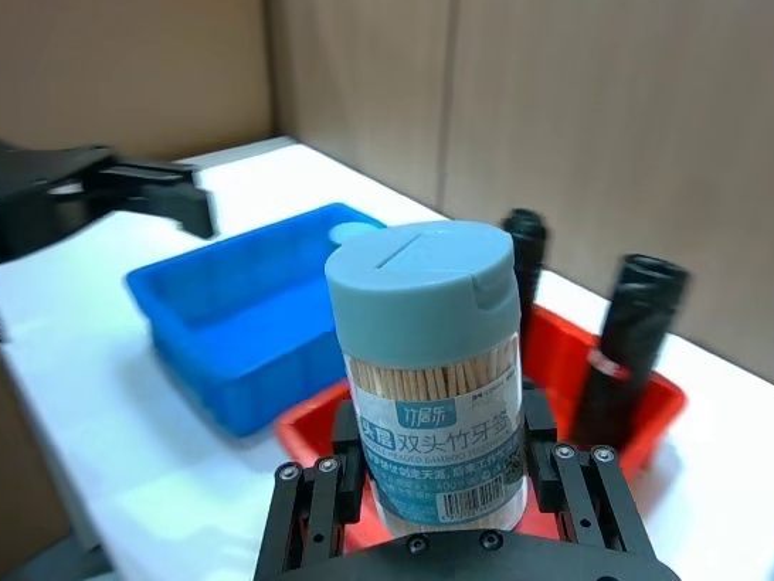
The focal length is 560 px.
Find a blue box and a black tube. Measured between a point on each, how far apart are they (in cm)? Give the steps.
Blue box: at (238, 308), depth: about 55.8 cm
Black tube: at (651, 284), depth: about 35.4 cm
Gap across the image: about 33.4 cm
Depth gap = 55.8 - 35.4 = 20.4 cm
Straight-line distance = sqrt(gap across the image^2 + depth gap^2) = sqrt(33.4^2 + 20.4^2) = 39.1 cm
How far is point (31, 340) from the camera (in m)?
0.504
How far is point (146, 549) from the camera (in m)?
0.351
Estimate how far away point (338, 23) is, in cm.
78.5
